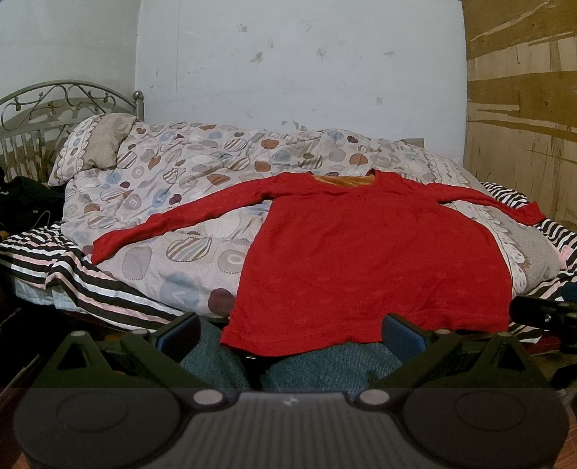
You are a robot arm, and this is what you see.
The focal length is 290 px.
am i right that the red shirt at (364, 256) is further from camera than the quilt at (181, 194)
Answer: No
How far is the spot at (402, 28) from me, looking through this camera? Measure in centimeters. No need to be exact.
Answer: 138 cm
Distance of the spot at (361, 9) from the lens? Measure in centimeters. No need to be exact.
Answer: 137 cm
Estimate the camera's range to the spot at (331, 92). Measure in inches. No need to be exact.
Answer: 64 in
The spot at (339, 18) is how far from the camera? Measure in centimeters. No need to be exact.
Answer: 143 cm
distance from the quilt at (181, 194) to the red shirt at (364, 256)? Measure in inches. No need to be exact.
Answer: 20 in
